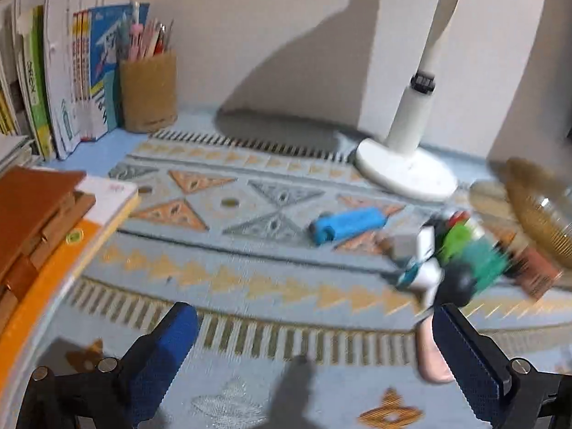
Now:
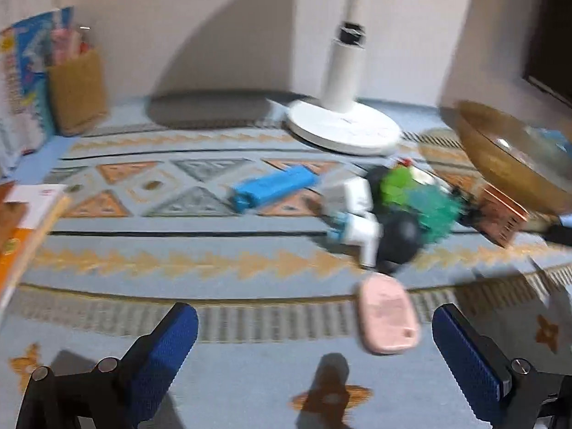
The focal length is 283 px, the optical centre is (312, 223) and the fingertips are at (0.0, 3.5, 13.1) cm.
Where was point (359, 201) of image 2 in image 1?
[426, 249]
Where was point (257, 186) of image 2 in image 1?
[335, 221]
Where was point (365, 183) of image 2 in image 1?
[432, 233]
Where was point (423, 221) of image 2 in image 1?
[475, 272]
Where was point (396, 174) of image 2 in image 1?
[459, 227]
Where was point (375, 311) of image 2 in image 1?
[431, 346]
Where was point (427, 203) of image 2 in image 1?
[478, 255]
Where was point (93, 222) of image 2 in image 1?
[168, 229]
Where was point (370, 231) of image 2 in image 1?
[433, 278]
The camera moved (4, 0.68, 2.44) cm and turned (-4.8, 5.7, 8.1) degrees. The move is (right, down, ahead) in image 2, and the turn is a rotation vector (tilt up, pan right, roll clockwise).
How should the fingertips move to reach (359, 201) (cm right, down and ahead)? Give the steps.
Match in image 1: (426, 249)
Lens distortion: too large to triangulate
Estimated depth ≈ 21.9 cm
Right of the camera = (x - centre x) · depth / focal length = (359 - 312) · 21.9 / 283 = 3.6 cm
Down from the camera = (y - centre y) · depth / focal length = (201 - 223) · 21.9 / 283 = -1.7 cm
From the fingertips = (right, down, depth) - fingertips = (3.6, -1.7, 21.9) - (0.0, 3.5, 13.1) = (3.6, -5.2, 8.8) cm
Would closing now pinch that exact spot? no
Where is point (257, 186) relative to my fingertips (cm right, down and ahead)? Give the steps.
Match in image 1: (335, 221)
Lens distortion: small
With the camera's turn undone = (335, 221) rotated by (4.8, -5.7, -8.1) degrees = (305, 196)
Shift in x = 305 - 257 = 48 px
Pixels from centre = 305 - 312 = -7 px
Depth = (focal length · move right - pixels from centre · move ahead) / shift = (283 · 4 - (-7) · 2.44) / 48 = (1132 - (-17.08)) / 48 = 1149.08 / 48 = 23.9 cm
Right of the camera = (x - centre x) · depth / focal length = (257 - 312) · 23.9 / 283 = -4.6 cm
Down from the camera = (y - centre y) · depth / focal length = (186 - 223) · 23.9 / 283 = -3.1 cm
From the fingertips = (right, down, depth) - fingertips = (-4.6, -3.1, 23.9) - (0.0, 3.5, 13.1) = (-4.6, -6.6, 10.8) cm
Would closing now pinch that exact spot? no
